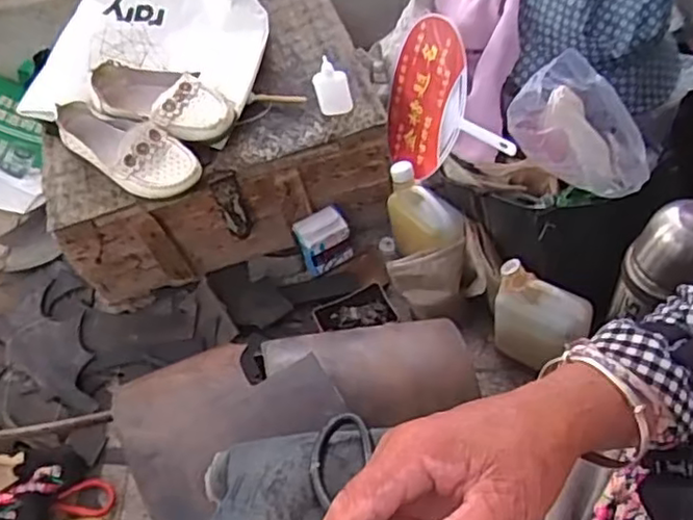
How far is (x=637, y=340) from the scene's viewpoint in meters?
0.33

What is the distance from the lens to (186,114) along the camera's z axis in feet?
2.86

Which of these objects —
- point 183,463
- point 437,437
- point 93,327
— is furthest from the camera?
point 93,327

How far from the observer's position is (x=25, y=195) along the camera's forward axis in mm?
1190

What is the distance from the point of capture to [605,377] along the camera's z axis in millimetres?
322

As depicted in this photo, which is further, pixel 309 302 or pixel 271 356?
pixel 309 302

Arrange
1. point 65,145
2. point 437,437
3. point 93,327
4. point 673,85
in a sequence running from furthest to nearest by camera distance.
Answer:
point 93,327 > point 65,145 > point 673,85 > point 437,437

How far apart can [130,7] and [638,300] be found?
0.78m

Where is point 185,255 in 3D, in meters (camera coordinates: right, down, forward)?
(-0.238, -0.007, 0.991)

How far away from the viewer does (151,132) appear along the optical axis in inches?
33.75

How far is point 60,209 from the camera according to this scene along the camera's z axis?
2.936 feet

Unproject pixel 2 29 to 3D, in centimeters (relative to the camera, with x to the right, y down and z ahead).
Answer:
(-60.3, -40.4, 117.6)

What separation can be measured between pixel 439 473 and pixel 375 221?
0.78 metres

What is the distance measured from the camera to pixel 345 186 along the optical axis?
956 mm

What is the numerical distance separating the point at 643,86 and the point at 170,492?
2.356ft

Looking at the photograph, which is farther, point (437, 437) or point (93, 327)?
point (93, 327)

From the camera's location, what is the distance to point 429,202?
882 mm

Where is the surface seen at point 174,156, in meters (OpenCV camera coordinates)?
(-0.221, -0.133, 0.861)

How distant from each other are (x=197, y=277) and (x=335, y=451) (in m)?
0.59

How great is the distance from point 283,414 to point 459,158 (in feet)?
1.25

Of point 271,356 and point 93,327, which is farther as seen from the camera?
point 93,327

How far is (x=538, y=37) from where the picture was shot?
79.6 cm

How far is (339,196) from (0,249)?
0.62m
